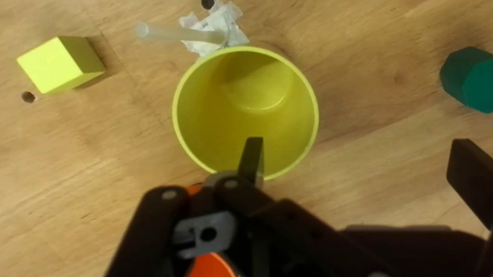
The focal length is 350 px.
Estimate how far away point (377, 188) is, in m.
0.297
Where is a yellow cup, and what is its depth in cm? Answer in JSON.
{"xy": [245, 113], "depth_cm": 26.7}
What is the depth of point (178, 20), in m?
0.249
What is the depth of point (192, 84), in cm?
19.4
